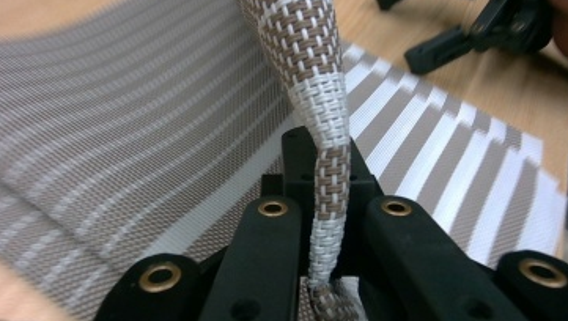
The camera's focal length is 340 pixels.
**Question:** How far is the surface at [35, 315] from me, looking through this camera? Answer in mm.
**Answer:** Roughly 139 mm.

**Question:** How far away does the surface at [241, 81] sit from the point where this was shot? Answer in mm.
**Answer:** Roughly 221 mm.

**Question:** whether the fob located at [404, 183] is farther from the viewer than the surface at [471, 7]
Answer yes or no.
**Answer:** I don't see the fob anywhere in the frame.

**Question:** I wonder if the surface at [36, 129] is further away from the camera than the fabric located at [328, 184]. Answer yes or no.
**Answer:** yes

